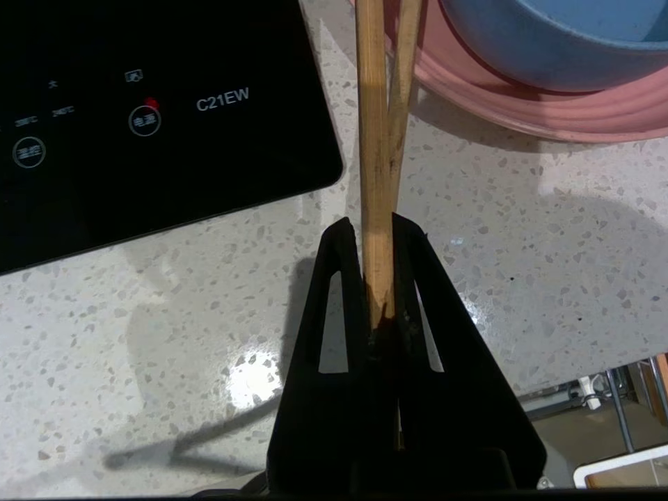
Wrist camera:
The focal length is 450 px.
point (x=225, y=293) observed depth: 0.182 m
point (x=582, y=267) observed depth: 0.180 m
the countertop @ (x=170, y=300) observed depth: 0.183 m
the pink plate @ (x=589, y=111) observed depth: 0.167 m
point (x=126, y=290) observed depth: 0.184 m
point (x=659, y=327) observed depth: 0.177 m
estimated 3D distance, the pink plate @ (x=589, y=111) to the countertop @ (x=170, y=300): 0.177 m
